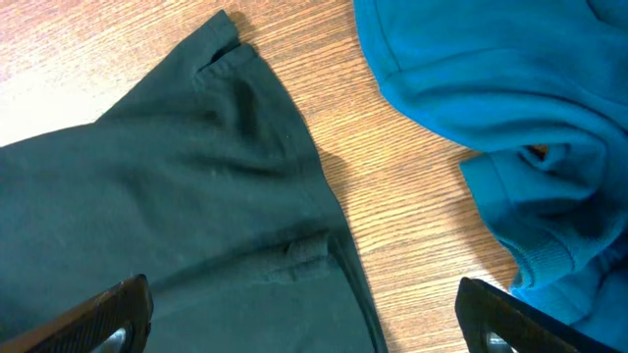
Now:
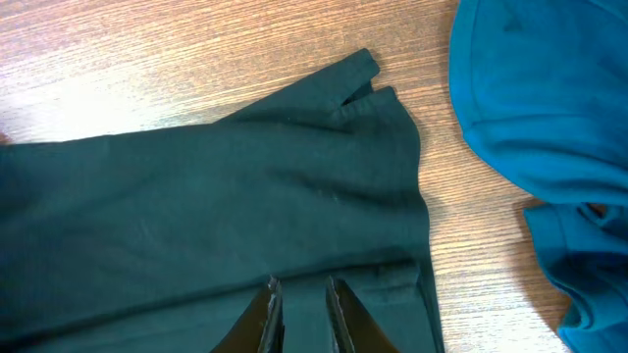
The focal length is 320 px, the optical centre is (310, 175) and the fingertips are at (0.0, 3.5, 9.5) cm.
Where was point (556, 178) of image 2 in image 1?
[488, 123]
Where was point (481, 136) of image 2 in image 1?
[399, 89]
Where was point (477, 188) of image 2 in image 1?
[406, 147]
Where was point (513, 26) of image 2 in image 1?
out of view
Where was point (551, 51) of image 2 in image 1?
out of view
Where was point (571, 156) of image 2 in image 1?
[502, 95]
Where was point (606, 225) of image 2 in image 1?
[550, 167]
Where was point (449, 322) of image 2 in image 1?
[396, 296]
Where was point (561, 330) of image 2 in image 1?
[514, 291]
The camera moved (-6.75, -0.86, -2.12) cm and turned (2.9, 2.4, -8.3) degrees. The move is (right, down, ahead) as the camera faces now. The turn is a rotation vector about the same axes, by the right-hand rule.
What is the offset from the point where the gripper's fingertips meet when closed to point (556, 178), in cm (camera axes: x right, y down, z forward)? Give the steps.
In image 1: (488, 123)
Lens distortion: small
Without the rotation = (488, 123) rotated by (-2.9, -2.4, 8.3) degrees = (474, 165)
Disparity in x = 474 - 556 = -82 px
Pixels from centre = 474 - 310 = 164 px
Depth = (focal length * move right - pixels from centre * move ahead) / disparity = (320 * (-6.75) - 164 * (-2.12)) / (-82) = (-2160 - (-347.68)) / (-82) = -1812.32 / (-82) = 22.1 cm
Right of the camera ~ 17.2 cm
Down from the camera ~ 0.2 cm
Offset = (right, down, depth) - fingertips = (17.2, 0.2, 22.1) - (0.0, 3.5, 9.5) = (17.2, -3.3, 12.6) cm
Between the fingers? no
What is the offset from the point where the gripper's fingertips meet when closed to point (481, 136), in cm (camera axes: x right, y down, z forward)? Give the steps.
In image 1: (399, 89)
Lens distortion: small
Without the rotation = (399, 89) rotated by (-2.9, -2.4, 8.3) degrees = (394, 119)
Disparity in x = 394 - 481 = -87 px
Pixels from centre = 394 - 310 = 84 px
Depth = (focal length * move right - pixels from centre * move ahead) / disparity = (320 * (-6.75) - 84 * (-2.12)) / (-87) = (-2160 - (-178.08)) / (-87) = -1981.92 / (-87) = 22.8 cm
Right of the camera = (x - centre x) * depth / focal length = (481 - 310) * 22.8 / 320 = 12.2 cm
Down from the camera = (y - centre y) * depth / focal length = (136 - 175) * 22.8 / 320 = -2.8 cm
Offset = (right, down, depth) - fingertips = (12.2, -2.8, 22.8) - (0.0, 3.5, 9.5) = (12.2, -6.3, 13.3) cm
Between the fingers? no
